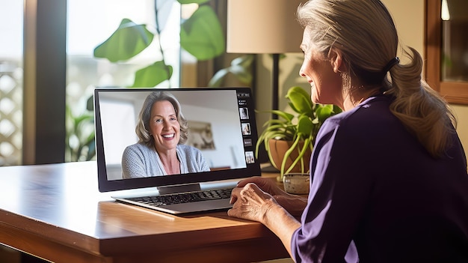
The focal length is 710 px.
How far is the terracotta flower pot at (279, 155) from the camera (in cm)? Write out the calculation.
Edges: (269, 153), (311, 153)
Actual span ≈ 14.8 cm
Span in pixels = 311 - 269 = 42 px
Depth = focal length × actual span / span in pixels = 710 × 14.8 / 42 = 250.2 cm
